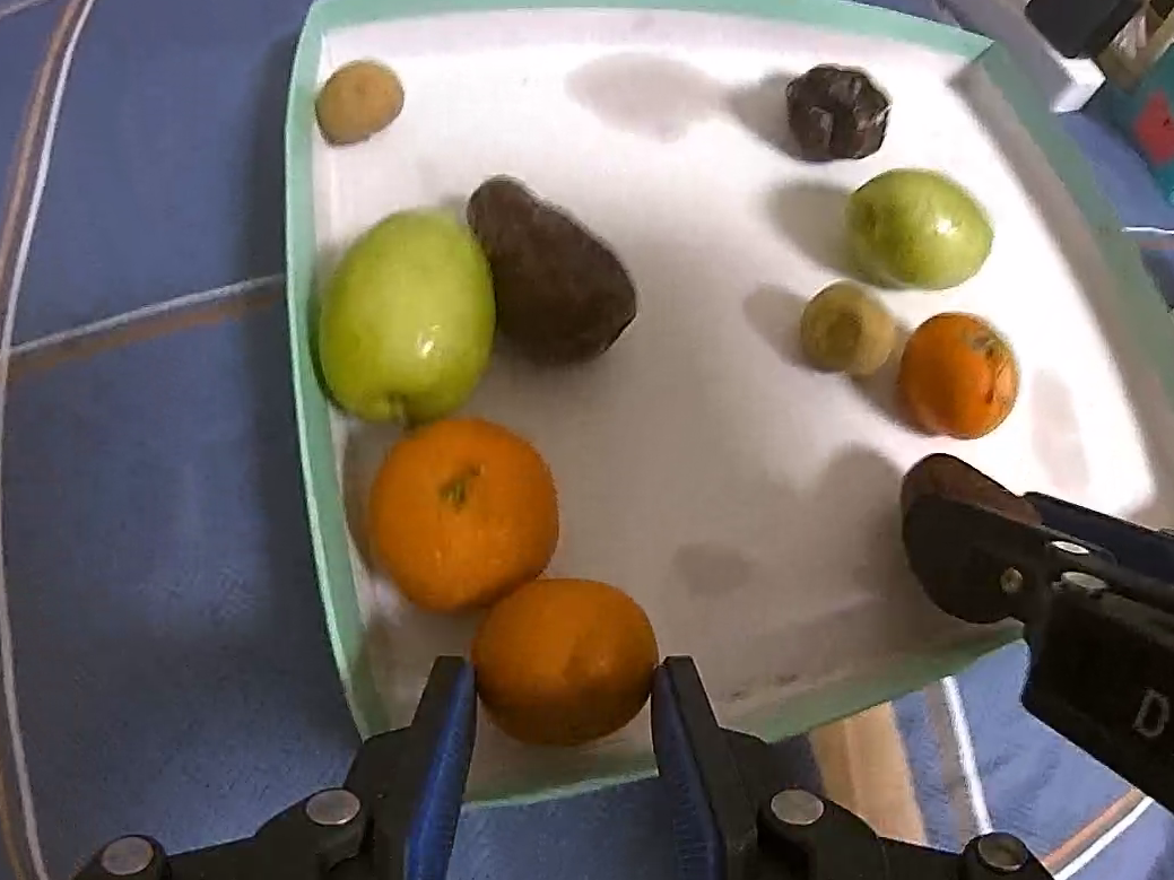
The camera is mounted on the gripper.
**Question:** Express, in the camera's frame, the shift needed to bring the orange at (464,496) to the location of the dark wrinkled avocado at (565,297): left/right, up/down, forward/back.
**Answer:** right by 1.9 cm / up by 4.3 cm / forward by 2.3 cm

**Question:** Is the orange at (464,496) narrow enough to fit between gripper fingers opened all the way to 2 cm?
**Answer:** no

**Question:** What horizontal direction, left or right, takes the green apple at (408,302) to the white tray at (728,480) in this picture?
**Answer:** right

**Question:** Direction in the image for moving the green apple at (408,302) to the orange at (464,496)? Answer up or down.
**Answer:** down

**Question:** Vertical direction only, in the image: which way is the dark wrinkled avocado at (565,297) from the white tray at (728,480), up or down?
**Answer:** up

